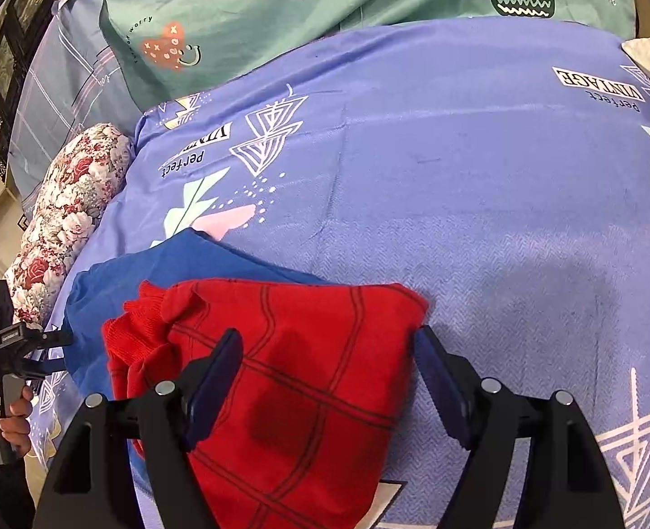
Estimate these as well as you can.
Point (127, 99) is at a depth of 48 centimetres.
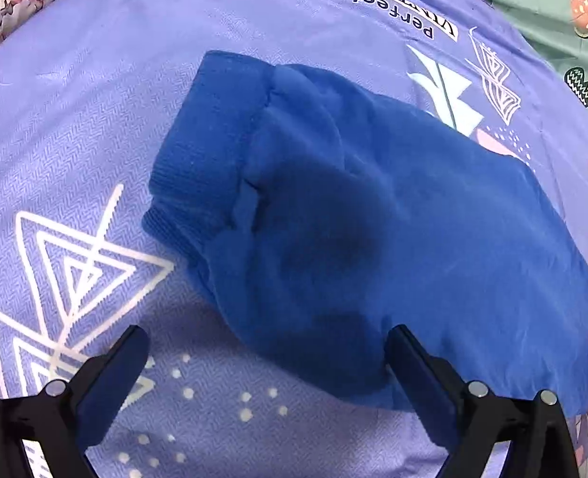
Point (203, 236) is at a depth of 10 centimetres.
